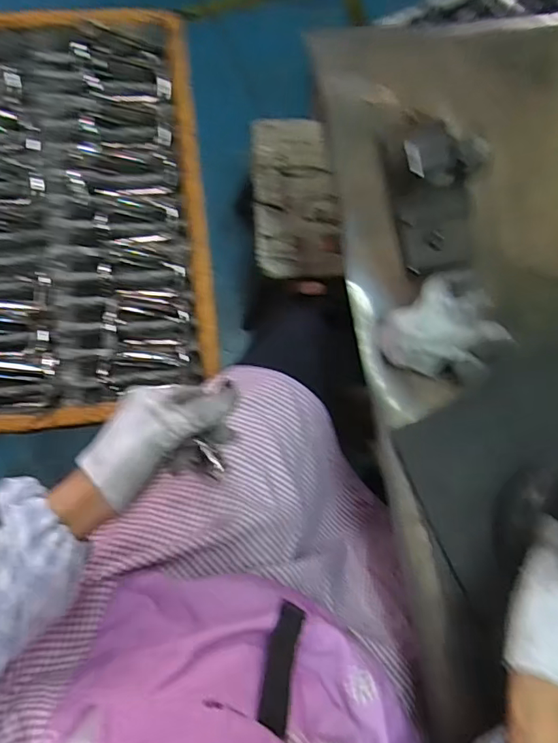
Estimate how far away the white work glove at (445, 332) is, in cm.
43.0
